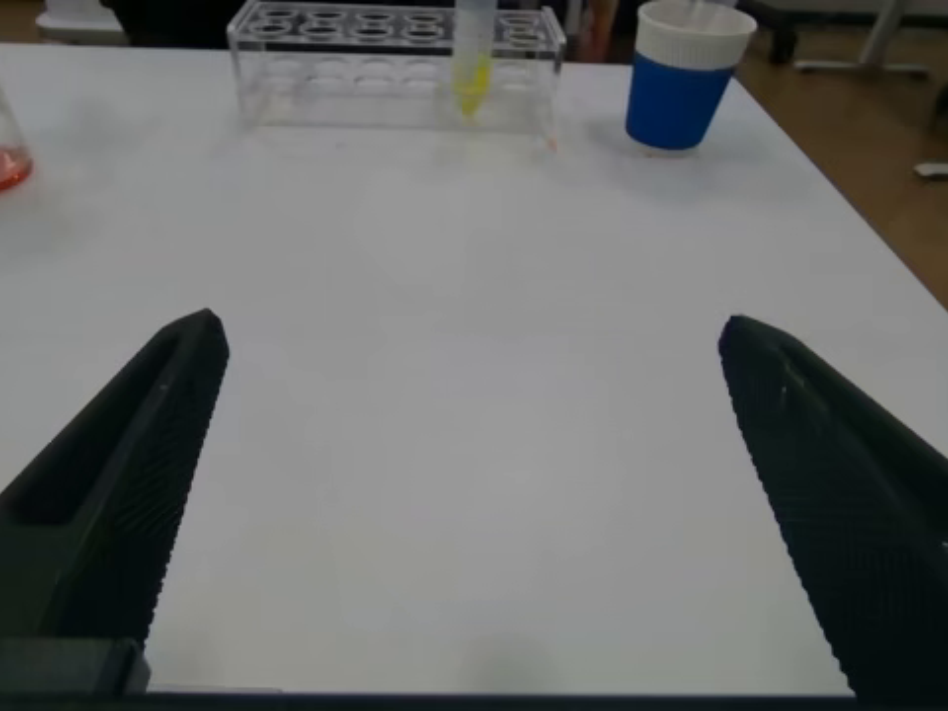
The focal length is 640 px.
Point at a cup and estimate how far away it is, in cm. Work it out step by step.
Location: (692, 32)
Edge pixels: (633, 72), (728, 82)
Size in the image = √((728 - 633)² + (82 - 72)²) = 96 px
Actual size ≈ 6.4 cm
Depth = focal length × actual size / size in the image = 640 × 6.4 / 96 = 42.7 cm
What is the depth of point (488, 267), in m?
0.376
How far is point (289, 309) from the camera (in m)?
0.344
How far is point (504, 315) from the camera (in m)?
0.345
